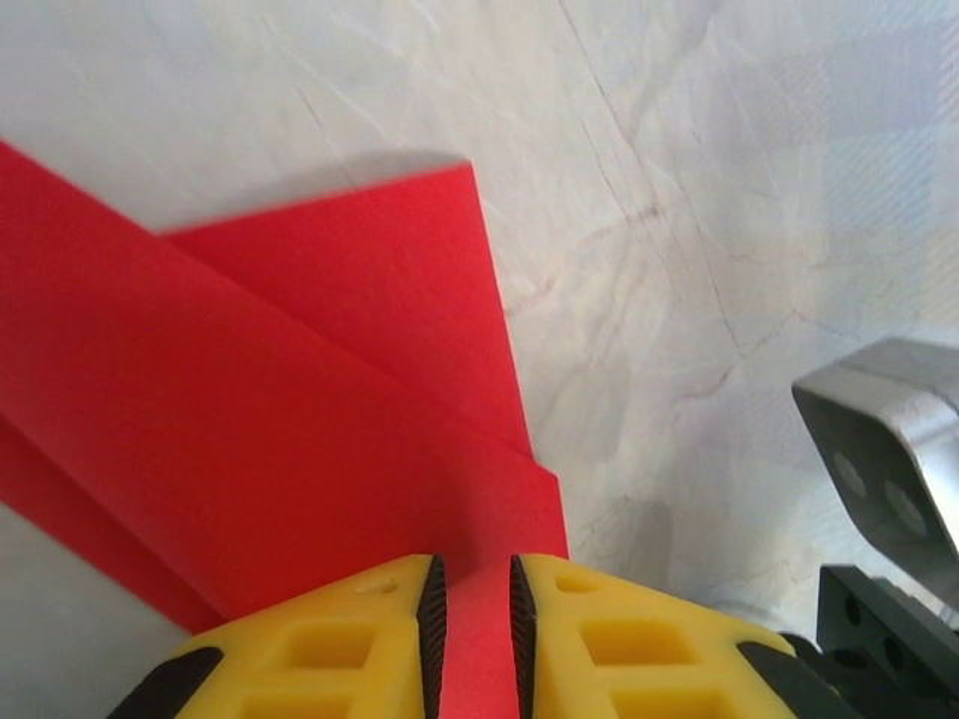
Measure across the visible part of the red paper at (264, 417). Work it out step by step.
True size ≈ 3.2 cm
Edge pixels: (175, 569), (313, 334)
Apparent size = √((313 − 175)² + (569 − 334)²) = 273 px
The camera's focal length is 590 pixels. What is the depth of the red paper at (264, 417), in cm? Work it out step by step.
Depth = focal length × true size / apparent size = 590 × 3.2 / 273 = 6.9 cm
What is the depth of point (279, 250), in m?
0.072
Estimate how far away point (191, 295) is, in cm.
6.5
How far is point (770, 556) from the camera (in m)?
0.190
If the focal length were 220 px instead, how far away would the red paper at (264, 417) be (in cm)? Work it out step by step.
Depth = focal length × true size / apparent size = 220 × 3.2 / 273 = 2.6 cm
